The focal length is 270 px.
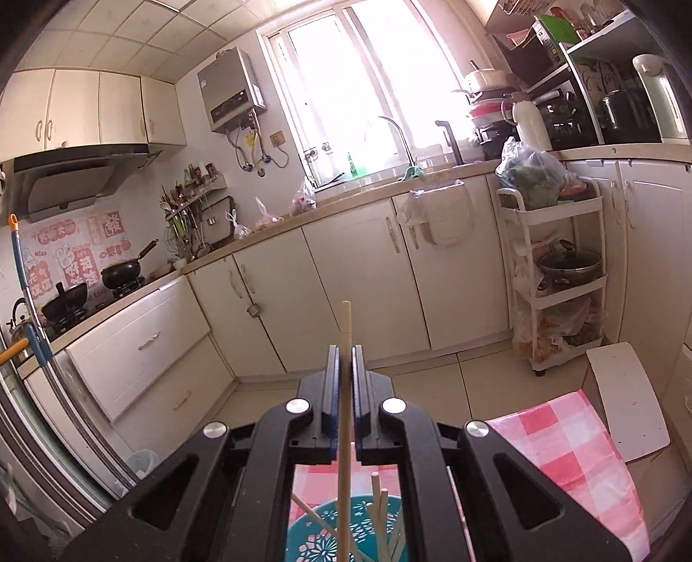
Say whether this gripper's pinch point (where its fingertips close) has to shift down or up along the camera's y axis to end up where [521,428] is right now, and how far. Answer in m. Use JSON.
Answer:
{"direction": "down", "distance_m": 0.163}

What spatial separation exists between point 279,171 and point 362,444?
65.12 inches

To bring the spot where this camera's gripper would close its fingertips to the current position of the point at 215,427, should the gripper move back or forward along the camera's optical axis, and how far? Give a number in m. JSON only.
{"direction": "back", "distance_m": 0.062}

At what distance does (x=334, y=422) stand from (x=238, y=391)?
5.119ft

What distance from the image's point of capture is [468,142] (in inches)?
49.44

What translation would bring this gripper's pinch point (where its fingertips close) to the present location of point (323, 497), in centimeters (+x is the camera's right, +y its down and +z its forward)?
(-3.3, 25.8, 16.2)

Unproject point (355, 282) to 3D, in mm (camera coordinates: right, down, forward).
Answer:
(39, -31, 1070)

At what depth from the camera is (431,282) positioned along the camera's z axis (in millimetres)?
1001

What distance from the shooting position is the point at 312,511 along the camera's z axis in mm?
147

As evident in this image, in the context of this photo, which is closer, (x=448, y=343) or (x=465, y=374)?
(x=465, y=374)

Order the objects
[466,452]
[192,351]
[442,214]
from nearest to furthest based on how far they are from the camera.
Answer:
[466,452], [442,214], [192,351]

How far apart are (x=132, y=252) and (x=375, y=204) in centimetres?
163.7

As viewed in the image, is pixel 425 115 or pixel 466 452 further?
pixel 425 115

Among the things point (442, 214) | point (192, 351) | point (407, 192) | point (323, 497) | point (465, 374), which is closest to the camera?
point (323, 497)

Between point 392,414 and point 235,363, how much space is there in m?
1.515

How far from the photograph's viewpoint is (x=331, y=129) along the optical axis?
1.397 m

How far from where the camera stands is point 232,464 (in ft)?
0.202

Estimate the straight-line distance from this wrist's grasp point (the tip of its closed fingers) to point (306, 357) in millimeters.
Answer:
1192

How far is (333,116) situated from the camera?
1.364 meters

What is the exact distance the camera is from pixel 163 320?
3.339 ft

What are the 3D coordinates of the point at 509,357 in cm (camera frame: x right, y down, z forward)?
(69.3, 28.7, 95.2)

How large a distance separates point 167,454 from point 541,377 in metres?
1.608

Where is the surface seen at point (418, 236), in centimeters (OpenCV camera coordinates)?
(26.8, -19.6, 94.4)

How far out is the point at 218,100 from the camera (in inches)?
47.26

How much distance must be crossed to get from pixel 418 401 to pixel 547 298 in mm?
614

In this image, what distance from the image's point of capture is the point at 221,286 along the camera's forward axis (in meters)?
1.202

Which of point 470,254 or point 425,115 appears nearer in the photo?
point 470,254
